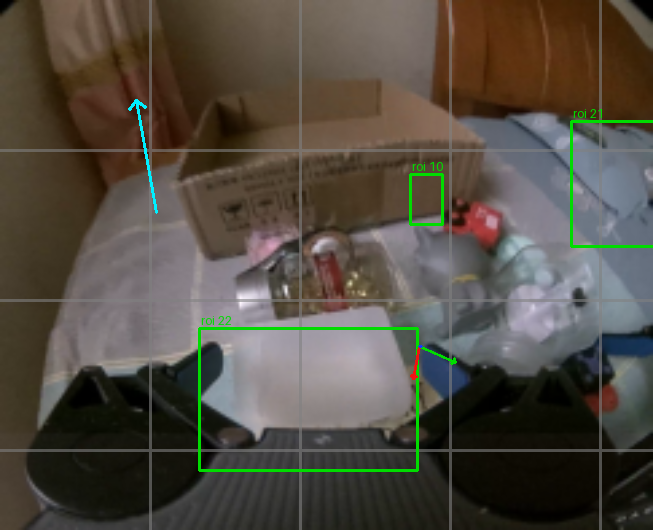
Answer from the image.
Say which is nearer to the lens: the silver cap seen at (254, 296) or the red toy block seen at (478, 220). the silver cap
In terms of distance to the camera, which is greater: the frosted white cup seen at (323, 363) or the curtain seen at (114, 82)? the curtain
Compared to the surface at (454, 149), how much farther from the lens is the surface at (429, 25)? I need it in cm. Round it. 43 cm
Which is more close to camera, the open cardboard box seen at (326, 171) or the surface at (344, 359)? the surface at (344, 359)
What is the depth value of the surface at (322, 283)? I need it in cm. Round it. 17 cm
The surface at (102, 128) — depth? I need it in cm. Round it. 44 cm
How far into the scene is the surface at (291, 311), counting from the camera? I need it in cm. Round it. 17 cm
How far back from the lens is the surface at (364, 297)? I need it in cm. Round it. 18 cm
